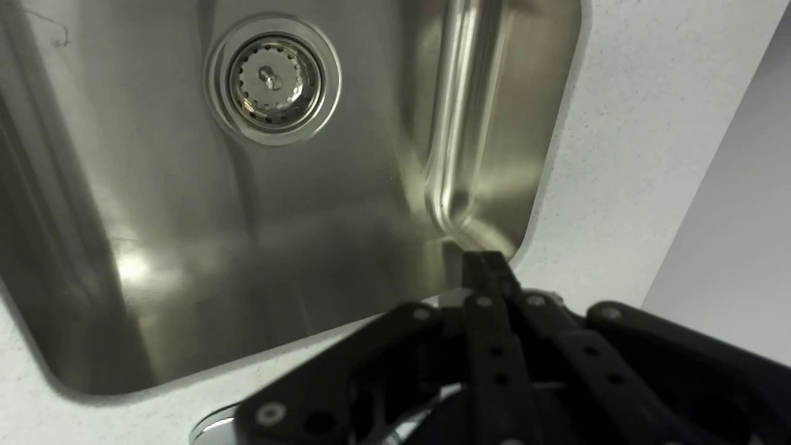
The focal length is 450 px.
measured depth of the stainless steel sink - 39.2 cm
